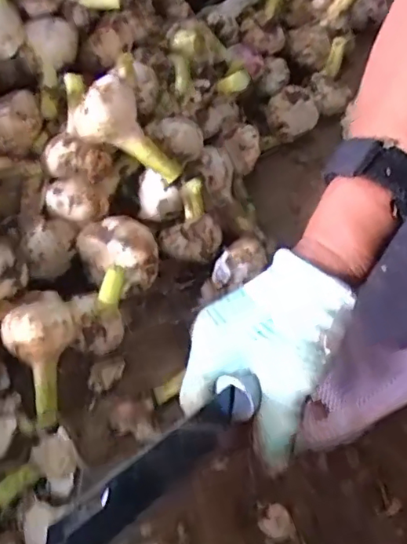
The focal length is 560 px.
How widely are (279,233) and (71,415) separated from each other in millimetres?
260

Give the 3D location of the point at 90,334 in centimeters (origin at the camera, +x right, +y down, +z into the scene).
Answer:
(-8.3, 4.5, 40.6)

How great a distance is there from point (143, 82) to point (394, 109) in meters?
0.217

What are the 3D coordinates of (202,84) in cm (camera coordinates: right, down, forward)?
(-0.1, -16.6, 50.5)

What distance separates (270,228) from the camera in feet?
1.768

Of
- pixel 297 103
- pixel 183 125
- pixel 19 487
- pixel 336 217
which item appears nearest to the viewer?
pixel 336 217

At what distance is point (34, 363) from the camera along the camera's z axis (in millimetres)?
371

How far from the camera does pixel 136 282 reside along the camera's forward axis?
429 mm

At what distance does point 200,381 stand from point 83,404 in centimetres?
15.0

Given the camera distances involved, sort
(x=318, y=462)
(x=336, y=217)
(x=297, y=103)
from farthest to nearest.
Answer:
(x=297, y=103), (x=318, y=462), (x=336, y=217)

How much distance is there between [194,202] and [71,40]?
0.165m

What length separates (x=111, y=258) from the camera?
1.389ft

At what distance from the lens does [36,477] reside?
367 mm

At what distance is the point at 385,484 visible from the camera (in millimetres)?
401

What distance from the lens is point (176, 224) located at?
0.477 metres

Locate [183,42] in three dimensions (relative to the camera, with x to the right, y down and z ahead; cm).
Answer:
(-1.8, -20.2, 50.2)

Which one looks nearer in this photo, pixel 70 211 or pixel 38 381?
pixel 38 381

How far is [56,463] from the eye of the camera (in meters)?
0.374

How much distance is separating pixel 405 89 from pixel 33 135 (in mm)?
273

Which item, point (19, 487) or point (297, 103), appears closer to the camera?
point (19, 487)

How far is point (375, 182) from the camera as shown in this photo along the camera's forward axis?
0.946 ft

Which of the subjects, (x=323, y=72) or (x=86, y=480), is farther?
(x=323, y=72)

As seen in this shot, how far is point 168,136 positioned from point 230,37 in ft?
0.740
